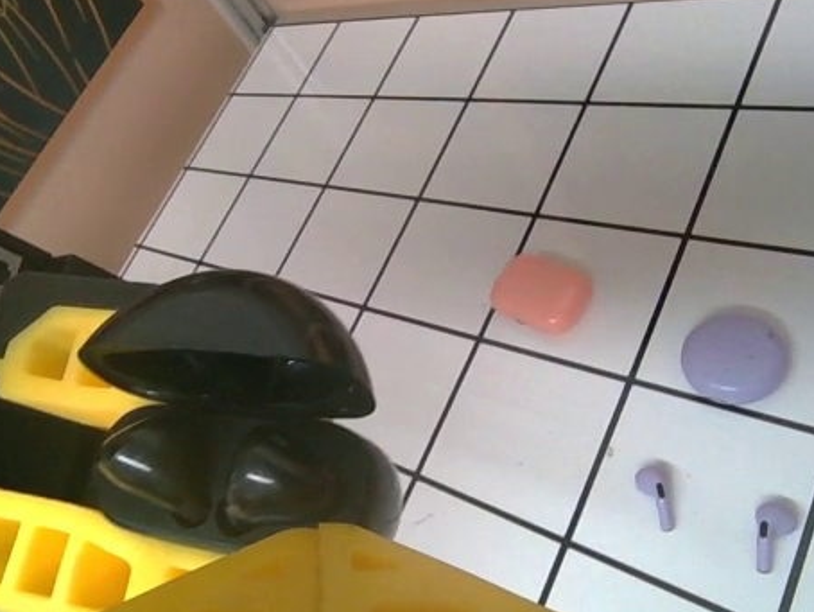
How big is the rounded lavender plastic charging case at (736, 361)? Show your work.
Actual size ≈ 5.1 cm
Opposite edges: (736, 309), (736, 402)
Size in pixels = 402 - 309 = 93 px
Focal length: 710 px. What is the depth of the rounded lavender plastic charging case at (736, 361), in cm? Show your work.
Depth = focal length * actual size / size in pixels = 710 * 5.1 / 93 = 38.9 cm
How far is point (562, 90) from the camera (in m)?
0.539
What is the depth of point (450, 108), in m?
0.594
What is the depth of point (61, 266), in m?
0.176
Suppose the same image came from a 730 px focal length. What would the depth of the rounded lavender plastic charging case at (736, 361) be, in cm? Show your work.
Depth = focal length * actual size / size in pixels = 730 * 5.1 / 93 = 40.0 cm
